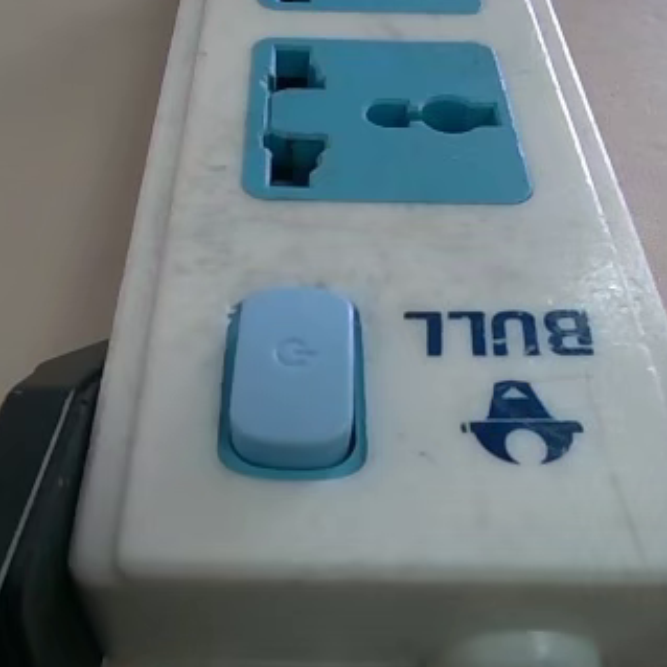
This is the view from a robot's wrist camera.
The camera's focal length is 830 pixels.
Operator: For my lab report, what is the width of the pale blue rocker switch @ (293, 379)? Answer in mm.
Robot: 13 mm
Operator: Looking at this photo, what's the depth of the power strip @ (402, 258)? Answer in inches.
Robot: 3.4 in
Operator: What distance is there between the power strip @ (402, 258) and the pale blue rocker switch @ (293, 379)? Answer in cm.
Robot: 2.1 cm
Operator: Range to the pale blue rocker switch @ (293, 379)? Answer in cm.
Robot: 7.3 cm
